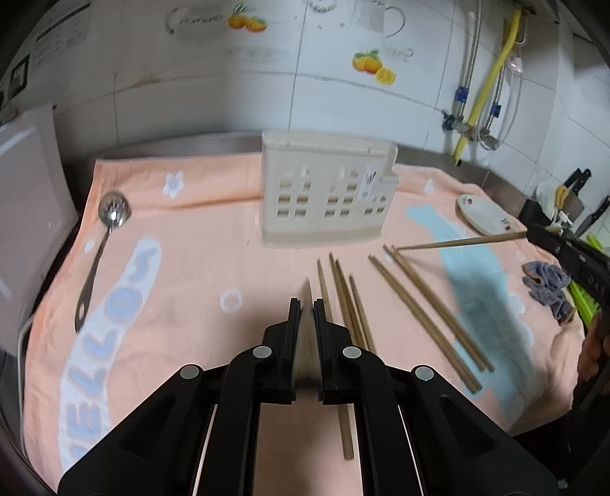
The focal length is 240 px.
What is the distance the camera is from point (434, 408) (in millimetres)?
45

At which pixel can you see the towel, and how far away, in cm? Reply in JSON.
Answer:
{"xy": [198, 275], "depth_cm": 26.4}

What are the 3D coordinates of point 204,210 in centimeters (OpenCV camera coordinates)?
(-17.2, -6.2, 36.5)

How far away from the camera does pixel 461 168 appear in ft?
1.720

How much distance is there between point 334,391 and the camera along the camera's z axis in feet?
0.202

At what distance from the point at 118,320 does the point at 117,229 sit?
19.2 cm

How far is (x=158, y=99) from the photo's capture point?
0.918 ft

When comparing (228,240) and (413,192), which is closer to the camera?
(228,240)

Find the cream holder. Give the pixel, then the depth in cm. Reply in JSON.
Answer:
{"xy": [328, 202], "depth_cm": 29.5}

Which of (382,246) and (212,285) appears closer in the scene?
(212,285)

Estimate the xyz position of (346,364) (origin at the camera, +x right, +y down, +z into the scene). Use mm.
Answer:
(13, 39, 71)

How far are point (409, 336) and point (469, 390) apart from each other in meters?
0.106

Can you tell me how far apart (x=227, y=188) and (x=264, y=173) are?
0.145m

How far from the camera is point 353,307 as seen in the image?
259 mm

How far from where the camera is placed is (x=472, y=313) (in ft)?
0.877

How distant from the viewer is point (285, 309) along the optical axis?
9.76 inches

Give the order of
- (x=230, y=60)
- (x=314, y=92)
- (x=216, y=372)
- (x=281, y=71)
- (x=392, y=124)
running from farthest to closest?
(x=392, y=124)
(x=314, y=92)
(x=281, y=71)
(x=230, y=60)
(x=216, y=372)

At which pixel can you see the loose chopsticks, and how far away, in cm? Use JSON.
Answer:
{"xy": [421, 314], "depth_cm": 25.8}

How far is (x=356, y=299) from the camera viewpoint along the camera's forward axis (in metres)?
0.269

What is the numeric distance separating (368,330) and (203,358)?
0.171 meters
